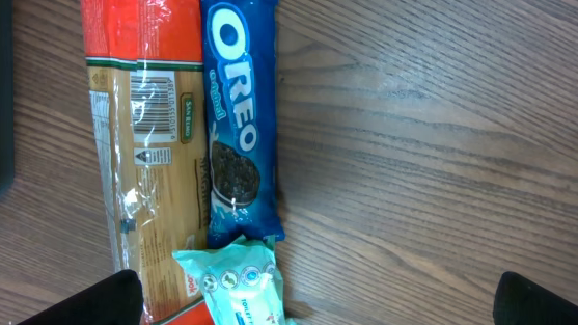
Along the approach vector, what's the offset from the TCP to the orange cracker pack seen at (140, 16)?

14.0cm

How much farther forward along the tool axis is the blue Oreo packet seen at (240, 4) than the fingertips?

15.1cm

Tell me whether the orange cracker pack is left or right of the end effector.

left

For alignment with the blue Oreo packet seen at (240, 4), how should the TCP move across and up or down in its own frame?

left by 4.3cm, then up by 7.3cm

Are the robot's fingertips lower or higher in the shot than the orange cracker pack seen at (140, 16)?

lower

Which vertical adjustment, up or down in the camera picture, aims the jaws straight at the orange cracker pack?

up

